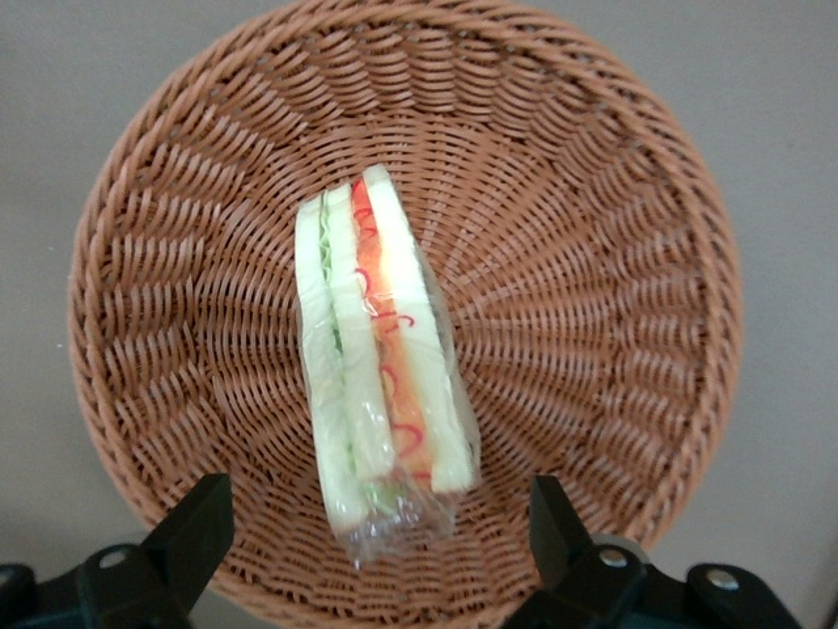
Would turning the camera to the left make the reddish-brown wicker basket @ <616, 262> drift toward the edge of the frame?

yes

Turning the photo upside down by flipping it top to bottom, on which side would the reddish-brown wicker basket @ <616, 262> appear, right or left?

right

